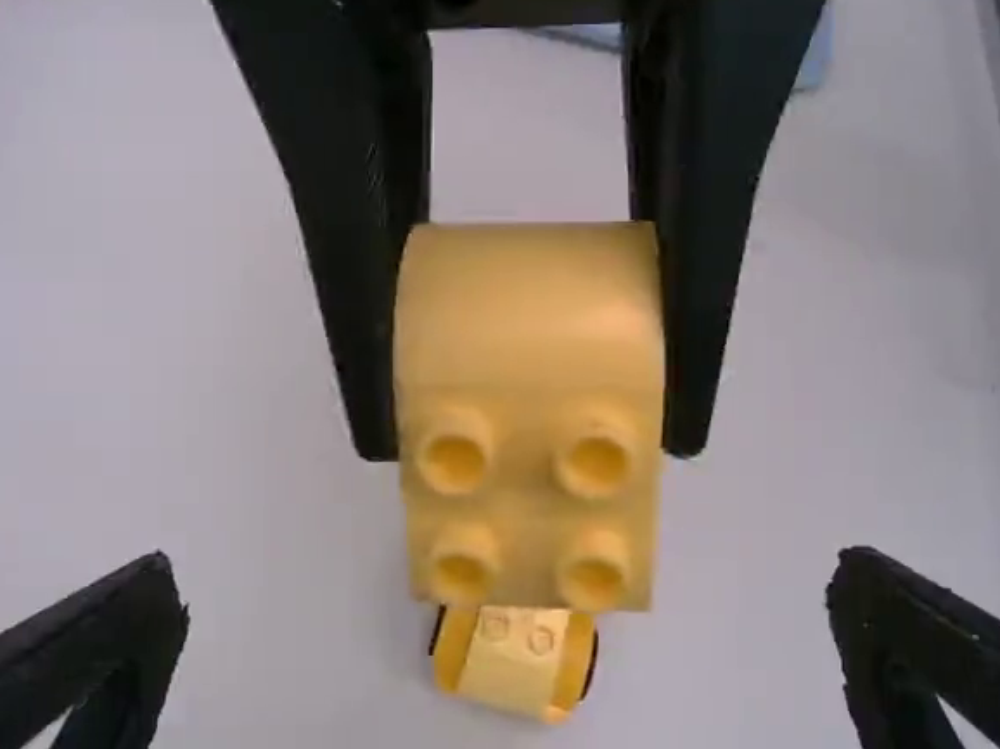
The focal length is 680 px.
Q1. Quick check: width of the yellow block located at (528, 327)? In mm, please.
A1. About 30 millimeters.

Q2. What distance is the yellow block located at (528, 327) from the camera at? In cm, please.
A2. About 7.6 centimeters.

